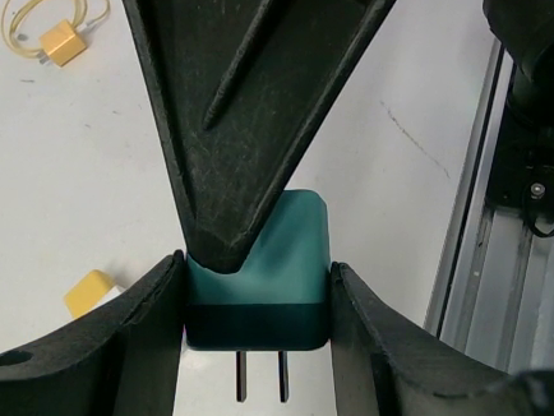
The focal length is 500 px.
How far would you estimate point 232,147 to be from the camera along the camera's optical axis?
0.400 ft

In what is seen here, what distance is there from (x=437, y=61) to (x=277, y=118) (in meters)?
0.390

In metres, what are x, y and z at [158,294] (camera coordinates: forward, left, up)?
(0.113, 0.027, -0.019)

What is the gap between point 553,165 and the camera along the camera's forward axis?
0.377 m

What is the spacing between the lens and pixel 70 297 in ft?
1.425

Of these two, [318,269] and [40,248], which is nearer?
[318,269]

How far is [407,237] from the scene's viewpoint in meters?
0.402

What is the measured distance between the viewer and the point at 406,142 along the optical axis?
0.437 m

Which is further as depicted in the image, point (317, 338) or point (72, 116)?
point (72, 116)

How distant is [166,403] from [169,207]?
1.246 ft

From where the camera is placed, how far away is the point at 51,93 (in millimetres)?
603

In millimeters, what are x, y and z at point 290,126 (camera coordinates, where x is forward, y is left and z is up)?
(119, -3, 19)

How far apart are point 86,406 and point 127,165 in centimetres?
47.8

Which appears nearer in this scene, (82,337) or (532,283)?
(82,337)

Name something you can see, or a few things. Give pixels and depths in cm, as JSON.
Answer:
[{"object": "plug", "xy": [281, 253], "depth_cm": 13.9}]

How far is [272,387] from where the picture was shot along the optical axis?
38.7 centimetres

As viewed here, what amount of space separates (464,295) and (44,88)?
532 mm

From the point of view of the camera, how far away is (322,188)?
1.454 feet
